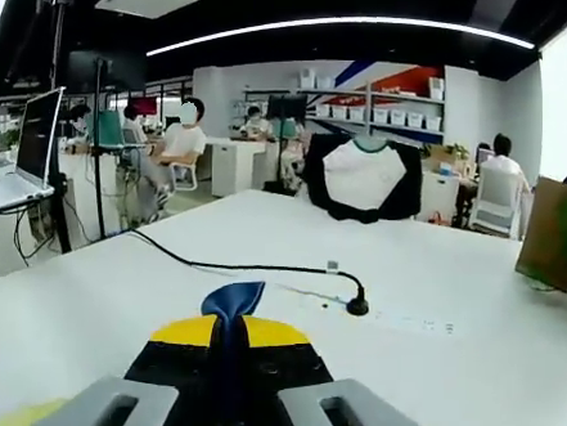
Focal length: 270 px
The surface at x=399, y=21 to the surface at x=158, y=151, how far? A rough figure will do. Roughly 3.4 meters.
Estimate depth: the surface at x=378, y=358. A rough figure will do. Roughly 0.3 meters.
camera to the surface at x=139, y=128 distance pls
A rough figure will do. Roughly 3.8 meters.
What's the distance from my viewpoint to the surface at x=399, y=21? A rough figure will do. Roughly 2.7 meters.
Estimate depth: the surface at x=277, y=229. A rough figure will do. Roughly 0.7 meters.
